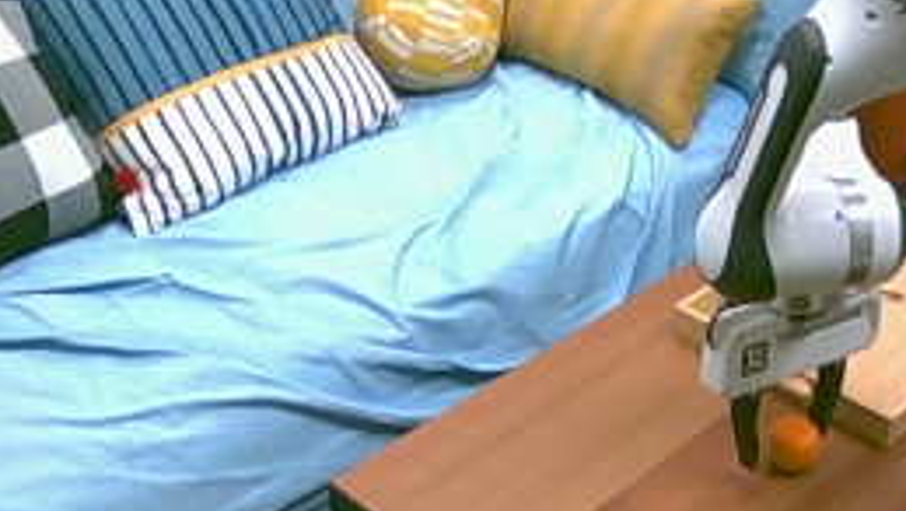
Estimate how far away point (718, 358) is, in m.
1.246
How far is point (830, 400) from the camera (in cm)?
135.9
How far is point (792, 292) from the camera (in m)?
1.125
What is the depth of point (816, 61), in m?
0.997
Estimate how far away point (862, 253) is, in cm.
112.5
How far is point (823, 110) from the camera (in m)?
1.016
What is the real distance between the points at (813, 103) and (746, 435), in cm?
40.8
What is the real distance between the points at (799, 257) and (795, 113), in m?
0.134
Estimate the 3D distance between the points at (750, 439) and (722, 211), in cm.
28.6
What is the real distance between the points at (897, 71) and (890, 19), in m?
0.042
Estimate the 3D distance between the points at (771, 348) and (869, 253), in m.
0.175
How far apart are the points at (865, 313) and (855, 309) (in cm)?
1.3
